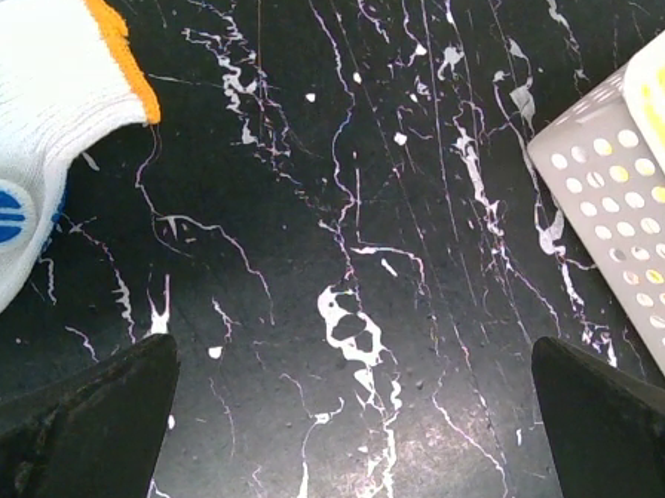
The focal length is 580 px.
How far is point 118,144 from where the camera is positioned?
25.0 cm

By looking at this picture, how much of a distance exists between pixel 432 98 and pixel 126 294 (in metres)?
0.176

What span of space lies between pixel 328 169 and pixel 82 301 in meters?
0.123

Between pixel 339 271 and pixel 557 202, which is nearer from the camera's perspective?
pixel 339 271

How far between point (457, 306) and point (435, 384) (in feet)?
0.135

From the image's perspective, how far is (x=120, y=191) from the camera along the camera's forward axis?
248 millimetres

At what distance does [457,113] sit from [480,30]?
0.164 feet

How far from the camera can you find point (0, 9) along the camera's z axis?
0.756 feet

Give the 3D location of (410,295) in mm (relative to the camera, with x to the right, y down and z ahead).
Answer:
(39, 23, 285)

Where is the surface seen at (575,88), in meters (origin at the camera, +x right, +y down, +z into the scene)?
(0.139, -0.092, 0.332)

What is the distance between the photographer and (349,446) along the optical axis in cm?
26.8

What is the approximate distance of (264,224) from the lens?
266 millimetres

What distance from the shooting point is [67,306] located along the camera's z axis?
0.237 meters

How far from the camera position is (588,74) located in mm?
335

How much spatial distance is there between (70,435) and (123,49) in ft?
0.630

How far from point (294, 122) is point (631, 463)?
217 millimetres

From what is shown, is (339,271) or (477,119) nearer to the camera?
(339,271)

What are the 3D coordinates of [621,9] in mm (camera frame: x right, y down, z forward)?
(175, -145, 349)

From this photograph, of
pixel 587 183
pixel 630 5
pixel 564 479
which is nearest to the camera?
pixel 564 479

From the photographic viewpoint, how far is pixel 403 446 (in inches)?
10.87

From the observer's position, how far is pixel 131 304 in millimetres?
245

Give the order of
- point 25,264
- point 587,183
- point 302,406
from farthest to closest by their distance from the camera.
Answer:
point 587,183 > point 302,406 > point 25,264

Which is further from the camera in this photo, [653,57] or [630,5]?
[630,5]
